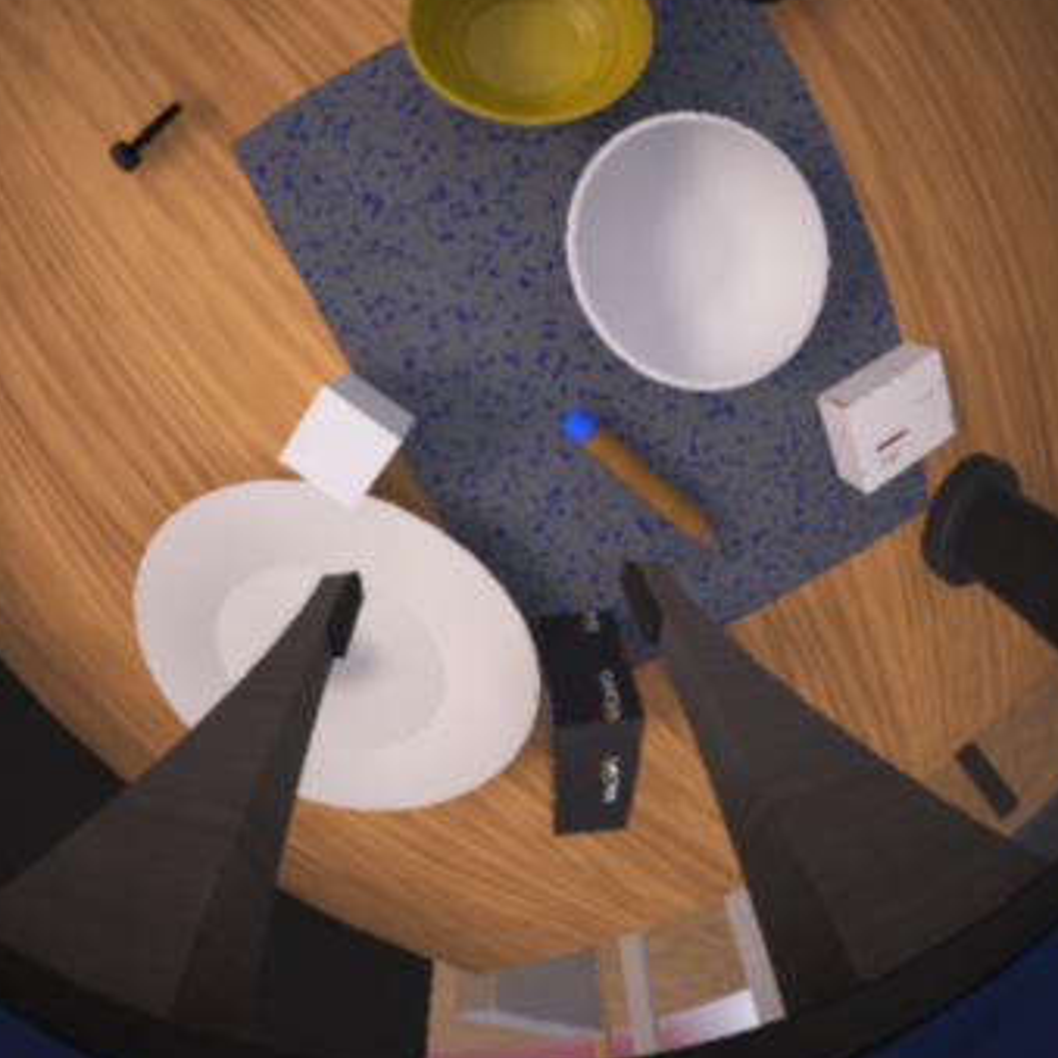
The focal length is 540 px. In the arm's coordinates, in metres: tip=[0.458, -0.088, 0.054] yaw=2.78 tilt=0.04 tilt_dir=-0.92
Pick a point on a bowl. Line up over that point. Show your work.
Bowl: at (697, 251)
Spot straight below the gripper: (496, 404)
Offset right in the image: about 0.091 m
Offset up in the image: about 0.070 m
Image right, in the arm's axes = (cos(yaw), sin(yaw)) = (cos(2.78), sin(2.78)) = (-0.935, 0.354)
Image up, in the arm's axes = (-sin(yaw), cos(yaw)) = (-0.354, -0.935)
Move = offset right * image right + offset up * image up = 0.091 * (-0.935, 0.354) + 0.070 * (-0.354, -0.935) = (-0.110, -0.033) m
Target = tip + move = (0.458, -0.088) + (-0.110, -0.033) = (0.348, -0.121) m
Distance to move = sqrt((-0.110)^2 + (-0.033)^2) = 0.115 m
Already lined up (within 0.02 m)? 0.115 >= 0.02, so no
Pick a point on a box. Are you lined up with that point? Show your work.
Box: at (588, 722)
Spot straight below the gripper: (496, 404)
Offset right in the image: about 0.034 m
Offset up in the image: about -0.113 m
Image right, in the arm's axes = (cos(yaw), sin(yaw)) = (cos(2.78), sin(2.78)) = (-0.935, 0.354)
Image up, in the arm's axes = (-sin(yaw), cos(yaw)) = (-0.354, -0.935)
Move = offset right * image right + offset up * image up = 0.034 * (-0.935, 0.354) + (-0.113) * (-0.354, -0.935) = (0.008, 0.118) m
Target = tip + move = (0.458, -0.088) + (0.008, 0.118) = (0.466, 0.030) m
Distance to move = sqrt(0.008^2 + 0.118^2) = 0.118 m
Lined up (within 0.02 m)? 0.118 >= 0.02, so no
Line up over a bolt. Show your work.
Bolt: at (132, 154)
Spot straight below the gripper: (496, 404)
Offset right in the image: about -0.174 m
Offset up in the image: about 0.141 m
Image right, in the arm's axes = (cos(yaw), sin(yaw)) = (cos(2.78), sin(2.78)) = (-0.935, 0.354)
Image up, in the arm's axes = (-sin(yaw), cos(yaw)) = (-0.354, -0.935)
Move = offset right * image right + offset up * image up = -0.174 * (-0.935, 0.354) + 0.141 * (-0.354, -0.935) = (0.113, -0.193) m
Target = tip + move = (0.458, -0.088) + (0.113, -0.193) = (0.571, -0.281) m
Distance to move = sqrt(0.113^2 + (-0.193)^2) = 0.224 m
Already lined up (within 0.02 m)? 0.224 >= 0.02, so no
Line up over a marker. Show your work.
Marker: at (638, 475)
Spot straight below the gripper: (496, 404)
Offset right in the image: about 0.063 m
Offset up in the image: about -0.032 m
Image right, in the arm's axes = (cos(yaw), sin(yaw)) = (cos(2.78), sin(2.78)) = (-0.935, 0.354)
Image up, in the arm's axes = (-sin(yaw), cos(yaw)) = (-0.354, -0.935)
Move = offset right * image right + offset up * image up = 0.063 * (-0.935, 0.354) + (-0.032) * (-0.354, -0.935) = (-0.048, 0.052) m
Target = tip + move = (0.458, -0.088) + (-0.048, 0.052) = (0.410, -0.036) m
Distance to move = sqrt((-0.048)^2 + 0.052^2) = 0.071 m
Already lined up (within 0.02 m)? 0.071 >= 0.02, so no
